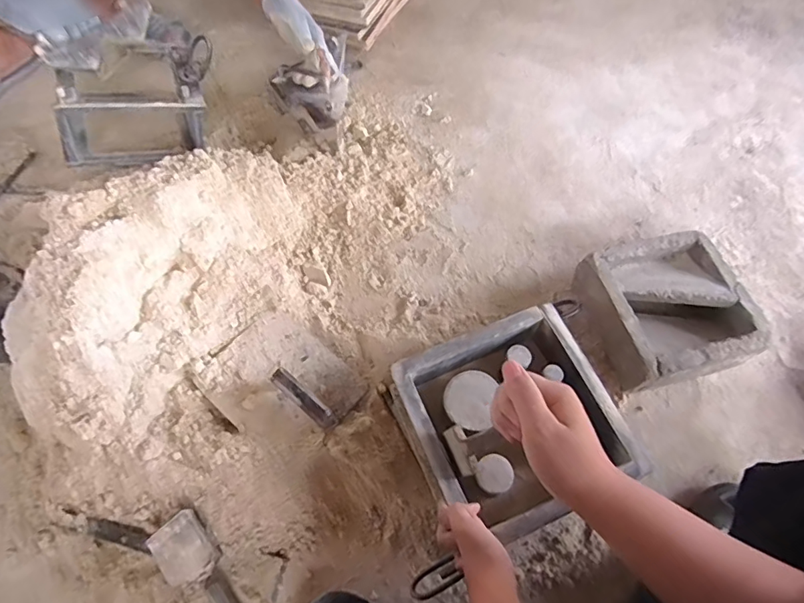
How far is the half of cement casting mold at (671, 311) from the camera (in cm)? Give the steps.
Edge pixels: (636, 240), (705, 375)
Real span ~ 22.9 cm
Apparent span = sqrt((705 - 636)**2 + (375 - 240)**2) = 152 px
Focal length ~ 490 px
Depth = focal length * real span / apparent span = 490 * 22.9 / 152 = 73.8 cm
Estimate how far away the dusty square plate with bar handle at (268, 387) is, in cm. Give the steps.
Edge pixels: (236, 335), (329, 427)
Real span ~ 18.7 cm
Apparent span = sqrt((329 - 236)**2 + (427 - 335)**2) = 131 px
Depth = focal length * real span / apparent span = 490 * 18.7 / 131 = 69.9 cm
